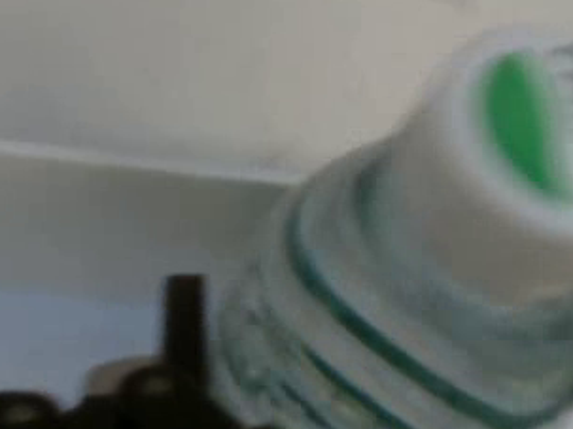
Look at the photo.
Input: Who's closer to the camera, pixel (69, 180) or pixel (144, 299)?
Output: pixel (69, 180)
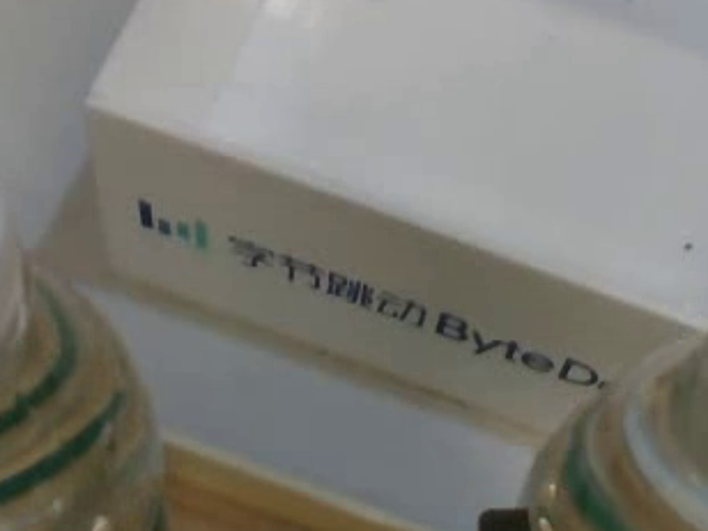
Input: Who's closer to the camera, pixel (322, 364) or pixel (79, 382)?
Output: pixel (79, 382)
